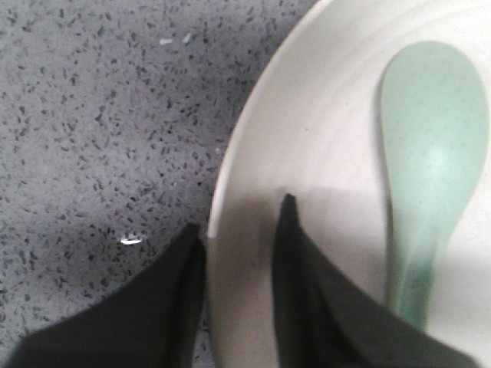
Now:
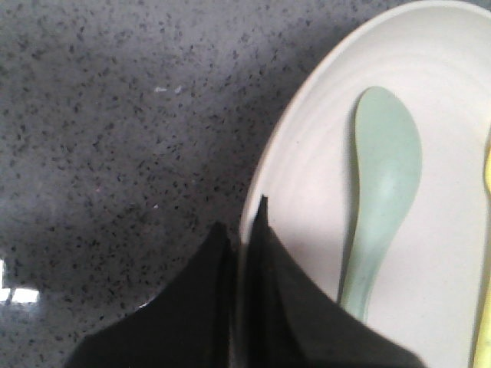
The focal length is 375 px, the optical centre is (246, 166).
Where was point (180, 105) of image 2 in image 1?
[191, 57]
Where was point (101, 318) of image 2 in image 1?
hidden
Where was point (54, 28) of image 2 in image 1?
out of view
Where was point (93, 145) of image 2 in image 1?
[96, 119]
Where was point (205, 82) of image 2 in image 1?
[221, 22]
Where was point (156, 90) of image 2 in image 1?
[160, 42]
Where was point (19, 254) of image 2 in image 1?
[33, 246]
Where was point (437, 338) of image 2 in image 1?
out of view
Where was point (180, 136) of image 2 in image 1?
[195, 96]
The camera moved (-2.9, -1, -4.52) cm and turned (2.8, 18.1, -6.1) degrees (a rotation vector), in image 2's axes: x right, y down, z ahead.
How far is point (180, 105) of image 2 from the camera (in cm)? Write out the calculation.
Same point in image 1: (191, 57)
Lens distortion: small
Corrected for the turn = (191, 57) rotated by (-2.8, -18.1, 6.1) degrees = (74, 55)
Disparity in x = 74 - 180 = -106 px
Pixels from centre = 74 - 246 = -172 px
Depth = (focal length * move right - pixels from centre * move ahead) / disparity = (375 * (-2.9) - (-172) * (-4.52)) / (-106) = (-1087.5 - 777.44) / (-106) = -1864.94 / (-106) = 17.6 cm
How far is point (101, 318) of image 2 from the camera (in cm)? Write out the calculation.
Same point in image 1: hidden, so can't triangulate
Depth by eye: about 15.9 cm
